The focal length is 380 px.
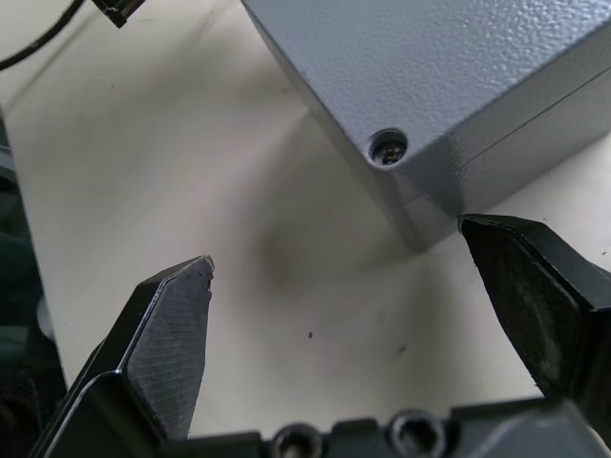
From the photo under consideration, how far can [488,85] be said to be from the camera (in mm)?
65

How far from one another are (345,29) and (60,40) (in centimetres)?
23.6

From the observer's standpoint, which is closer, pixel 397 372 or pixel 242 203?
pixel 397 372

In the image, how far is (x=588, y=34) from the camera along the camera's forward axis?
0.209 feet

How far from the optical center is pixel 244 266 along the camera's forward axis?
14.0 centimetres

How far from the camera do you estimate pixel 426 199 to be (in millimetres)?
87

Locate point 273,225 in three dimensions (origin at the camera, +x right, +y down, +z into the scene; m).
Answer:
(-0.012, 0.000, 0.143)

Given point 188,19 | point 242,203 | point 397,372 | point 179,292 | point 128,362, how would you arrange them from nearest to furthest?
point 128,362, point 179,292, point 397,372, point 242,203, point 188,19

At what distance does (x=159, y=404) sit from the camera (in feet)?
0.221

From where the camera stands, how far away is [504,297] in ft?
0.274

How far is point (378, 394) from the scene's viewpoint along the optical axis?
0.365 feet

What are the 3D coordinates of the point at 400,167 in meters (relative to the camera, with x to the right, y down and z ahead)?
(0.017, -0.011, 0.067)

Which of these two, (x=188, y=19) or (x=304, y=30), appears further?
(x=188, y=19)

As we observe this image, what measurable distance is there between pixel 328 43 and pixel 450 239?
0.070 meters

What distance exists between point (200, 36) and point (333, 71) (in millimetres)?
144

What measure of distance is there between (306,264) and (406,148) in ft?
0.237

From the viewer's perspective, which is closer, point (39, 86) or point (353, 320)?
point (353, 320)

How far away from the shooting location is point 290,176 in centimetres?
14.7

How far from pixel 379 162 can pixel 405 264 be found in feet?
0.195

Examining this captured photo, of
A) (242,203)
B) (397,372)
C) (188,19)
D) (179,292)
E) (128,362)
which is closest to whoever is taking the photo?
(128,362)

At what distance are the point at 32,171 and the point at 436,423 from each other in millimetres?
238

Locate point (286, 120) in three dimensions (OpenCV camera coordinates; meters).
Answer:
(-0.008, -0.044, 0.156)

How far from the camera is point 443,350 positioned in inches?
4.28
